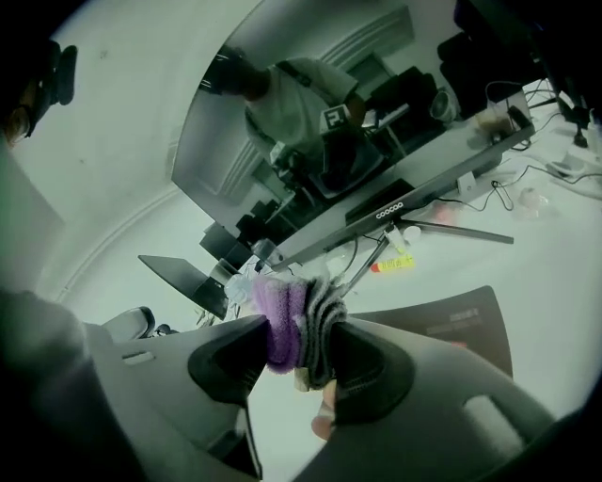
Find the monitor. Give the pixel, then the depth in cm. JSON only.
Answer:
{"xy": [320, 142], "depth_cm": 16.1}

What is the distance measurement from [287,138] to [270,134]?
26mm

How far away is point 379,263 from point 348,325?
21.3cm

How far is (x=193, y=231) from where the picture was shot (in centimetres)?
271.8

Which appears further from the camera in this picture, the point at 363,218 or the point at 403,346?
the point at 363,218

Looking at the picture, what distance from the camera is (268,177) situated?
8.32 inches

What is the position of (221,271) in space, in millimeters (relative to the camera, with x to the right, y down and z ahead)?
(-523, 189, 856)

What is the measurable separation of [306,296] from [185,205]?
12.940 feet

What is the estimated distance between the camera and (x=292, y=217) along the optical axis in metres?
0.253

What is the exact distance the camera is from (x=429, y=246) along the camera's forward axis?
0.680ft

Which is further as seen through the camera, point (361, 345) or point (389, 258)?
point (389, 258)

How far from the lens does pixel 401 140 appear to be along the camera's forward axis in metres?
0.131

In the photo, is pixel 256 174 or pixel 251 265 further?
pixel 251 265

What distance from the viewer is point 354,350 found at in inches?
2.71

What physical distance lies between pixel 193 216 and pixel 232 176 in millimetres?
3580

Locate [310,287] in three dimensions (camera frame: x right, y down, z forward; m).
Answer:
(0.007, 0.032, 0.100)

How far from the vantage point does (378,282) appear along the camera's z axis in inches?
9.70

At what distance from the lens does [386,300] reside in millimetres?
209
